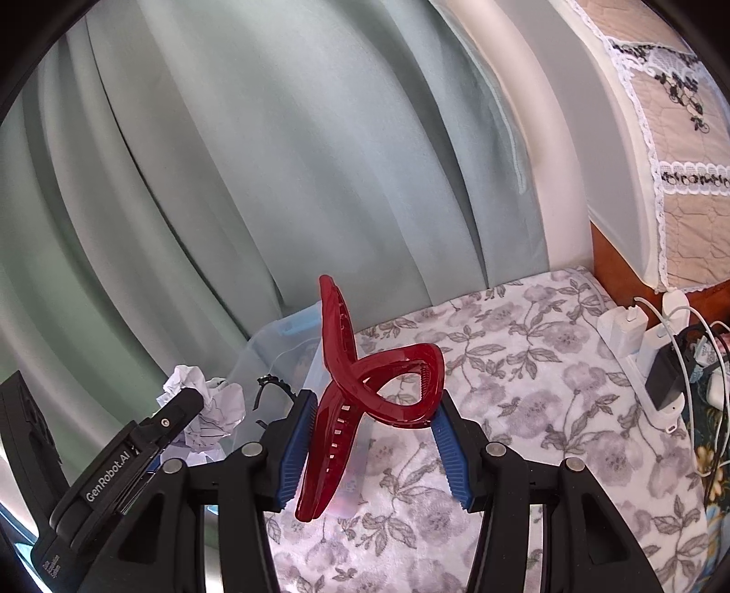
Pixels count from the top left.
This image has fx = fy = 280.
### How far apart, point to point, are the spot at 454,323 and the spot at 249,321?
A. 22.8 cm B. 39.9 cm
B

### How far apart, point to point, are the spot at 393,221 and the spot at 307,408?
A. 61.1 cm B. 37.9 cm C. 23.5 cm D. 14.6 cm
B

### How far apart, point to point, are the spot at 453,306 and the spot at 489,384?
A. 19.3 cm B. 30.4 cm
A

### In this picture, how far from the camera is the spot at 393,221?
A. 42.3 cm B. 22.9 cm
A

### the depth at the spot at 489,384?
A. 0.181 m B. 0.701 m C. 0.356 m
C

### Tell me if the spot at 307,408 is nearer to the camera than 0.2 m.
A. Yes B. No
A

